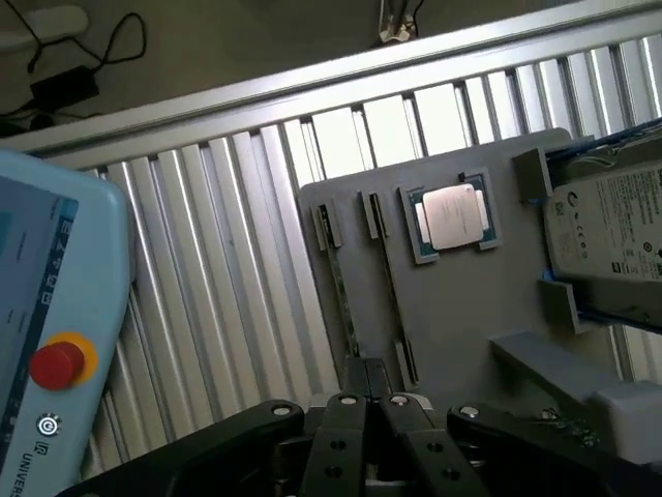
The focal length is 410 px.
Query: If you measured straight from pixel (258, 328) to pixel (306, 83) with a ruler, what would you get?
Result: Roughly 19.2 cm
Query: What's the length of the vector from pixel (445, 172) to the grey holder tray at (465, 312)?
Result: Roughly 10.6 cm
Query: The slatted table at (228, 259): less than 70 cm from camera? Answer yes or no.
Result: Yes
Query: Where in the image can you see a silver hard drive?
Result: (610, 228)
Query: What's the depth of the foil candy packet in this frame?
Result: No foil candy packet in view
